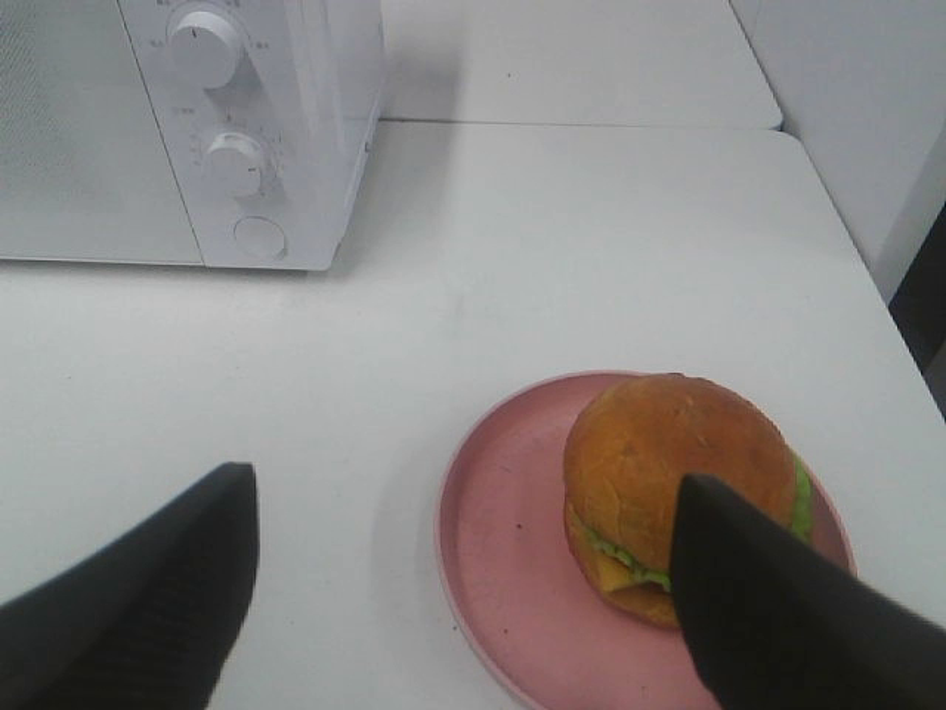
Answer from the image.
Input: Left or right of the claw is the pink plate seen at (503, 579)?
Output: right
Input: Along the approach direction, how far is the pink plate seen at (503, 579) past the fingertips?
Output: 8.1 inches
